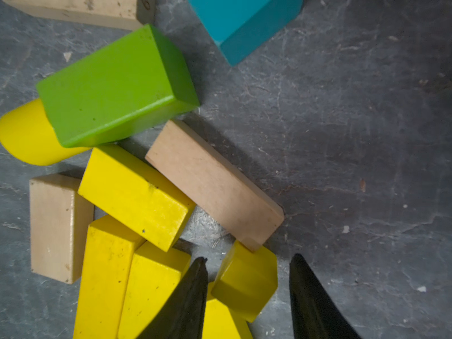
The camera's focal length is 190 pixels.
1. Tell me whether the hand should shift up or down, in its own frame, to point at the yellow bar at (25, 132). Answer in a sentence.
Move up.
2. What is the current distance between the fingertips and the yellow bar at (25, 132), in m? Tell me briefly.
0.126 meters.
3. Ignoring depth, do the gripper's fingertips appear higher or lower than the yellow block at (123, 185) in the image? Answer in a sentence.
The gripper's fingertips are lower in the image.
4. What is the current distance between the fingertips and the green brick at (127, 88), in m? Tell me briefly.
0.096 meters.
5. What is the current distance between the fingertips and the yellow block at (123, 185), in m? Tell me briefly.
0.079 meters.
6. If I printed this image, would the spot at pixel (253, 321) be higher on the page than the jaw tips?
No.
